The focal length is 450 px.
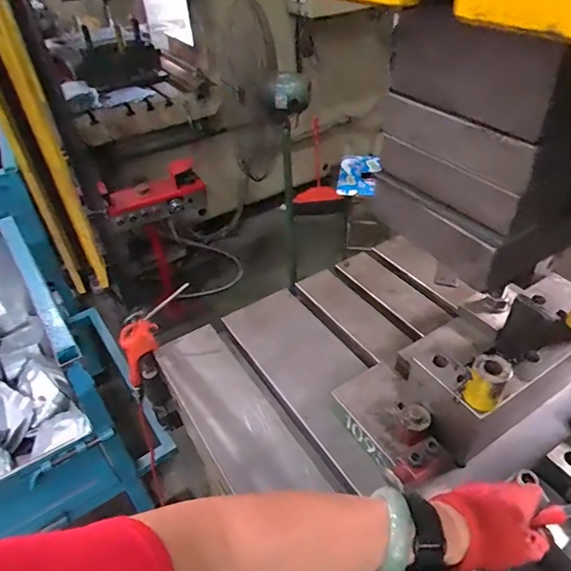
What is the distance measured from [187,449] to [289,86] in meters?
1.07

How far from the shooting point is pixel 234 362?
0.76 meters

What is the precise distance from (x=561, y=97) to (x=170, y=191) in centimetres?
144.5

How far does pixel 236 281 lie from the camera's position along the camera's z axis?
2062mm

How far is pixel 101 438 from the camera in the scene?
84.1cm

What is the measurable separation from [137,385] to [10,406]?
0.43 meters

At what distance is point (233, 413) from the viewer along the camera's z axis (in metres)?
0.72

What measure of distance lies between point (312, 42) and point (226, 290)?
3.775 ft

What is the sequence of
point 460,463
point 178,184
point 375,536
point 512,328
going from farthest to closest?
point 178,184
point 512,328
point 460,463
point 375,536

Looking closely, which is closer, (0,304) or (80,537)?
(80,537)

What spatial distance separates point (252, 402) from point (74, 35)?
1.31 m

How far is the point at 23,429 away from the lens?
3.151ft

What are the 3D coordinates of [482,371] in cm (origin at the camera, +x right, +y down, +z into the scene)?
(21.5, 9.4, 49.3)

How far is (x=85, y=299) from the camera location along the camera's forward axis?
182.0 cm

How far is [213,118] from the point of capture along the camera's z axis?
1681 millimetres

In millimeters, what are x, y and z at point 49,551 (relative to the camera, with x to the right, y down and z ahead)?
(-127, 143, 243)

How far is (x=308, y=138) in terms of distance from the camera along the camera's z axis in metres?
2.29

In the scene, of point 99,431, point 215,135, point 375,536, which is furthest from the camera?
point 215,135

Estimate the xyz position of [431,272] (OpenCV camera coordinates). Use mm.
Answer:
(291, -26, 901)

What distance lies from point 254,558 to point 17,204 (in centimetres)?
115.4

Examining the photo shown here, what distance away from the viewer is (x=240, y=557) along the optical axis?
303 millimetres

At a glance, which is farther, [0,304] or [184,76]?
[184,76]

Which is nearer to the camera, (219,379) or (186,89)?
(219,379)
